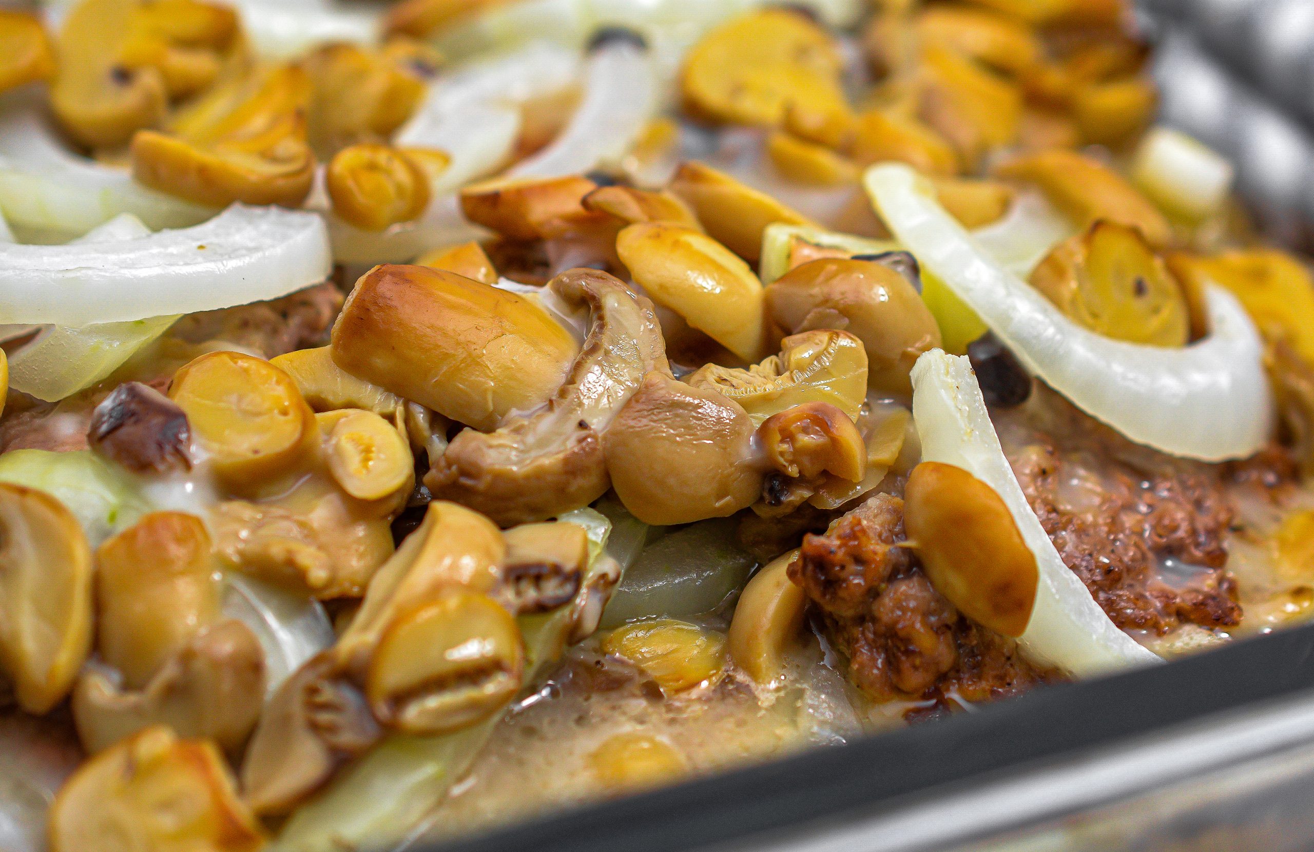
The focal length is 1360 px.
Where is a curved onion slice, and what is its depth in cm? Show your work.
Location: (1085, 361)
Edge pixels: (865, 179), (1267, 439)
Span in the image = √((1267 − 865)² + (439 − 179)²) = 479 px
Actual span ≈ 5.9 cm
Depth = focal length × actual span / span in the image = 1360 × 5.9 / 479 = 16.8 cm
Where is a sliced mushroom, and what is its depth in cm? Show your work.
Location: (566, 422)
Edge pixels: (488, 514), (645, 298)
Span in the image = √((645 − 488)² + (514 − 298)²) = 267 px
Actual span ≈ 2.7 cm
Depth = focal length × actual span / span in the image = 1360 × 2.7 / 267 = 13.8 cm
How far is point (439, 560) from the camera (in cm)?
12.7
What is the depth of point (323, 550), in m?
0.134
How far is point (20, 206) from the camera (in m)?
0.171
